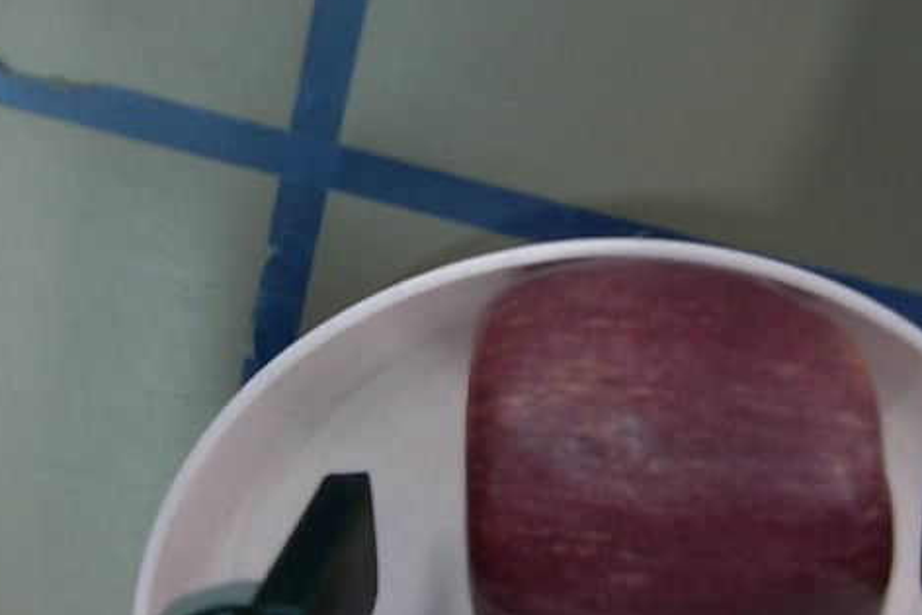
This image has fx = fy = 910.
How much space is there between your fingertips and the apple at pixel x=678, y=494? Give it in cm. 4 cm
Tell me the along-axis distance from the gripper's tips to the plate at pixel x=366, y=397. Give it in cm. 3 cm
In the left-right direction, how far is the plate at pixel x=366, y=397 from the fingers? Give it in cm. 6 cm left
